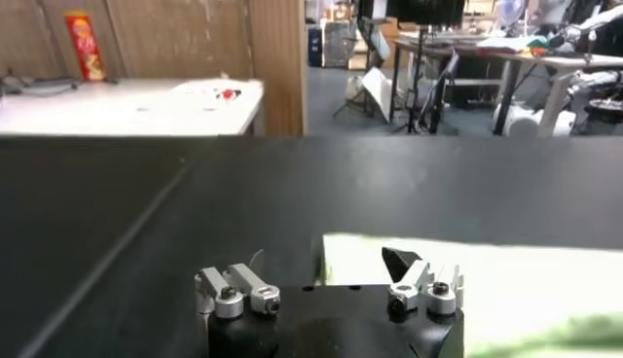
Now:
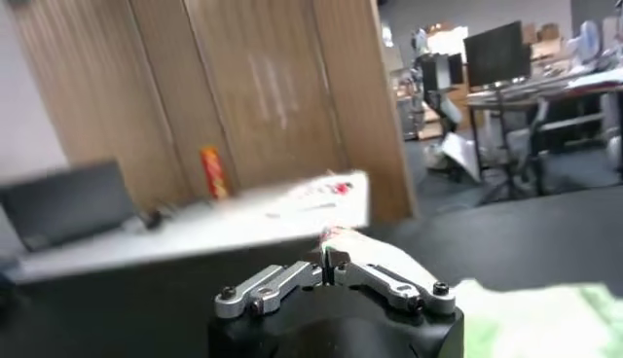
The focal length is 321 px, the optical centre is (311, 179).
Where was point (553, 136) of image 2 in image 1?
[459, 93]
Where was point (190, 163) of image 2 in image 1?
[62, 33]
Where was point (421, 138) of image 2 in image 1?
[349, 68]
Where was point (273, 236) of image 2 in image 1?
[132, 132]
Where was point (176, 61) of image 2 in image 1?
out of view
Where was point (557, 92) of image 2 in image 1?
[468, 48]
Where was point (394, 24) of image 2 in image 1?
out of view
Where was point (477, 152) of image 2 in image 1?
[393, 92]
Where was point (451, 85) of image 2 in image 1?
[385, 16]
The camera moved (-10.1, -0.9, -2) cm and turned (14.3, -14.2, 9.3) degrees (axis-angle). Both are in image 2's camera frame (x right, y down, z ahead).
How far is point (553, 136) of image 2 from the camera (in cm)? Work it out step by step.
Match in image 1: (459, 93)
Lens distortion: small
Corrected for the turn = (459, 93) rotated by (-14.3, 14.2, -9.3) degrees = (548, 137)
Disparity in x = 548 - 553 = -5 px, too small to triangulate
Depth by eye: about 343.1 cm
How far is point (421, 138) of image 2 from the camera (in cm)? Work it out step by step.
Match in image 1: (349, 68)
Lens distortion: small
Corrected for the turn = (349, 68) rotated by (-14.3, 14.2, -9.3) degrees = (417, 138)
Disparity in x = 417 - 421 = -4 px, too small to triangulate
Depth by eye: about 596.1 cm
